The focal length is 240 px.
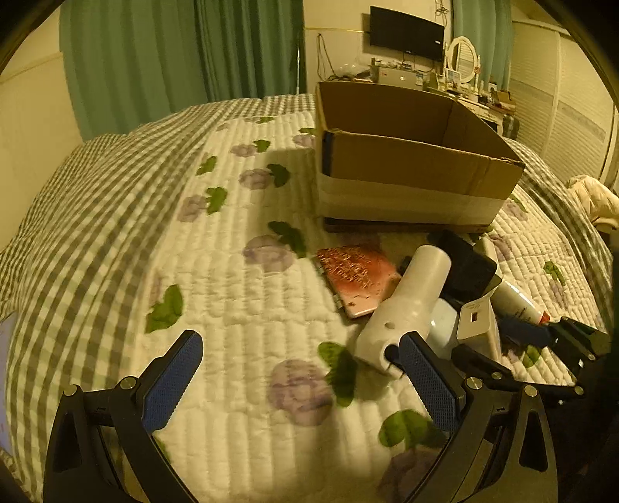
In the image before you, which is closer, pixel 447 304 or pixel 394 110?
pixel 447 304

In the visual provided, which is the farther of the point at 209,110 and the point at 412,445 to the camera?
the point at 209,110

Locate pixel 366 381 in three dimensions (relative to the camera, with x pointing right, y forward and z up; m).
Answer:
(0.046, 0.146, -0.081)

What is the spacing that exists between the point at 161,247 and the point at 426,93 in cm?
39.9

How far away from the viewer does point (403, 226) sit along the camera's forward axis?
23.3cm

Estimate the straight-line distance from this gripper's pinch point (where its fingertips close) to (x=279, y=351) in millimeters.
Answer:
38

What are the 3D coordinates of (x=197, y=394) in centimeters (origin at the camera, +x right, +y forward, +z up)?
(-7.2, 13.7, -9.0)

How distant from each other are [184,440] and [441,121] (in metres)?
0.487

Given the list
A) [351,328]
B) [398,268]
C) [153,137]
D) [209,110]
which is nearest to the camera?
[351,328]

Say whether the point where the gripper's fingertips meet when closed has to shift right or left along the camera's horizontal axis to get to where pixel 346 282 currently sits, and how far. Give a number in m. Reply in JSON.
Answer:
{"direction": "right", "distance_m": 0.037}

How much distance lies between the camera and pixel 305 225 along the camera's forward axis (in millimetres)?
240

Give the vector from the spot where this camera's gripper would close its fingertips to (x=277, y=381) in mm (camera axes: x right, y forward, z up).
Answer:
(-15, 13, -42)

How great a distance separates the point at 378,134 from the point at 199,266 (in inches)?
12.39

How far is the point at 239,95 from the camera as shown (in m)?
1.789

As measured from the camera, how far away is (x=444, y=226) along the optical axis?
22.3cm

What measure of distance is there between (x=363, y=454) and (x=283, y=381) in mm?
73

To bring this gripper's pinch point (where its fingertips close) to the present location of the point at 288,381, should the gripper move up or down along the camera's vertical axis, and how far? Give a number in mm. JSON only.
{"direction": "down", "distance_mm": 42}

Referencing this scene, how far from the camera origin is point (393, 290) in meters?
0.187

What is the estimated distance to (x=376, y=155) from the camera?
0.530 ft

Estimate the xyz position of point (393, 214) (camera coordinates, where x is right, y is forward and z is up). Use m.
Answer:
(0.089, 0.212, 0.048)

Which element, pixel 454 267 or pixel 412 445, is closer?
pixel 412 445

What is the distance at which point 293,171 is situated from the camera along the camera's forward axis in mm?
293

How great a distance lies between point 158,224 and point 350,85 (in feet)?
0.982

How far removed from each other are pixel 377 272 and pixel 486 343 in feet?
0.359

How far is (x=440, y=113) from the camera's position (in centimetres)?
26.9

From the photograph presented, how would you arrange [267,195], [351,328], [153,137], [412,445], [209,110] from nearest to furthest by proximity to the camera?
[412,445], [351,328], [267,195], [153,137], [209,110]

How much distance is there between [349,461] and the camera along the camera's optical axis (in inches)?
4.18
